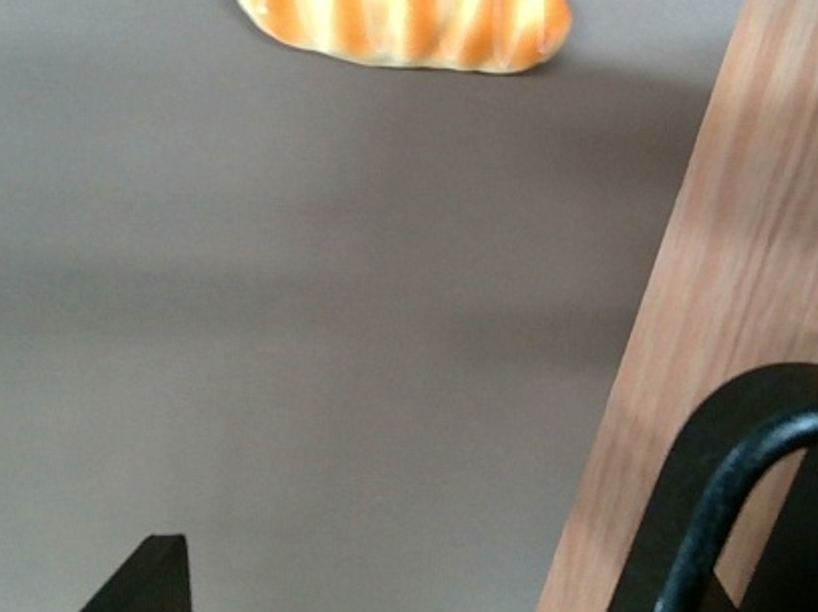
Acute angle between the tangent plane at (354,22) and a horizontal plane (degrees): 16 degrees
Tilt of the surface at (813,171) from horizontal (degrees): 83 degrees
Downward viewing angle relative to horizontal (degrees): 66 degrees
